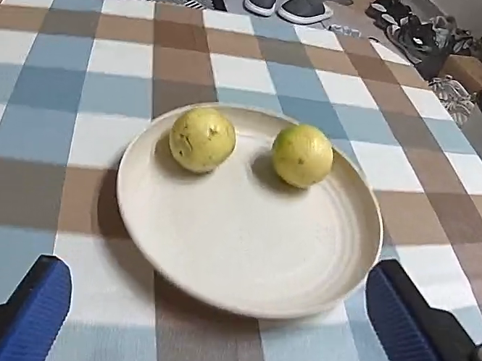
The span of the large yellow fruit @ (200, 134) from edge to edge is 5.0 centimeters.
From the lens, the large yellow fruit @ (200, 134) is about 33.1 centimeters away.
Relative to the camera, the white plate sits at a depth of 31.0 centimeters.
